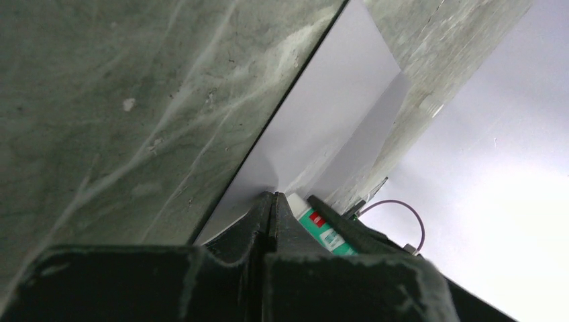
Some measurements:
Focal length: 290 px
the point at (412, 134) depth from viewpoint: 53.6 centimeters
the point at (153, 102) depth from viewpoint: 6.1 centimeters
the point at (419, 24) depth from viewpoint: 15.1 centimeters
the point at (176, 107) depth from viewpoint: 6.7 centimeters
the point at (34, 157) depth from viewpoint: 5.0 centimeters
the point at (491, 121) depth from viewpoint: 68.2 centimeters
